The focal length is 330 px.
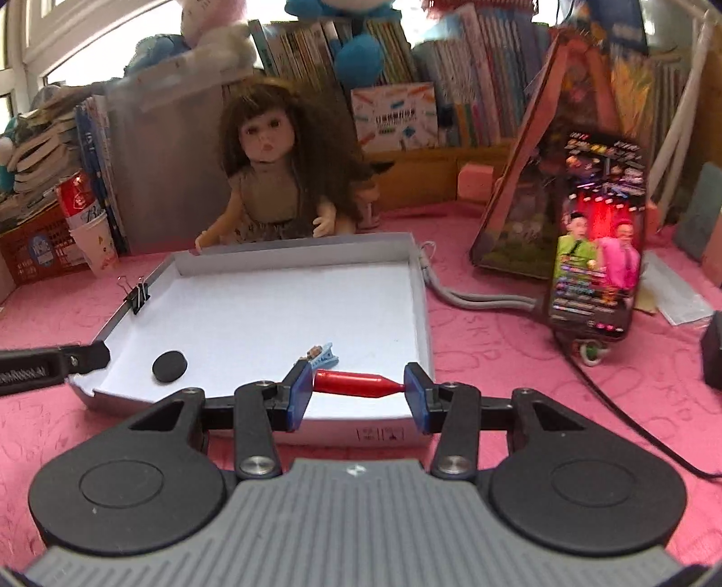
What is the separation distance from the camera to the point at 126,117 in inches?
16.09

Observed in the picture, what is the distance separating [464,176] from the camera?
339 mm

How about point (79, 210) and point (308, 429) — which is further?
point (79, 210)

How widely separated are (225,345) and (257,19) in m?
0.468

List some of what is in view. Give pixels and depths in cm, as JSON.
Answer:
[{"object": "black disc", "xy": [169, 366], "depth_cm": 25.4}, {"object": "phone", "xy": [596, 262], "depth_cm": 21.3}, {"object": "doll", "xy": [271, 181], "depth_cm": 39.2}]

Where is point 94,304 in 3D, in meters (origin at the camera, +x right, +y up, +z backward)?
(-0.379, -0.025, -0.377)

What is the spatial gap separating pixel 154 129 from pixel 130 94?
0.281 ft

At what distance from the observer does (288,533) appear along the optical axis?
0.039 meters

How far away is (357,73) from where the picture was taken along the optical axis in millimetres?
402

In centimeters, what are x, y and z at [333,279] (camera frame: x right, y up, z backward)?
(-2.5, 0.8, -35.4)

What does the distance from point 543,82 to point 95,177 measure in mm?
643

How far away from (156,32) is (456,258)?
0.701 metres

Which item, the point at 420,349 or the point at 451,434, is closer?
the point at 451,434

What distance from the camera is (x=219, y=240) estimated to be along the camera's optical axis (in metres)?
0.407

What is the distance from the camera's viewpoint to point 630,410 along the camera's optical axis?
171 mm

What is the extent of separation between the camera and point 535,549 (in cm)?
3.3

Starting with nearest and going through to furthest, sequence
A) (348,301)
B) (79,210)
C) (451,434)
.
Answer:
(451,434) < (348,301) < (79,210)

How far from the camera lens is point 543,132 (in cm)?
23.7
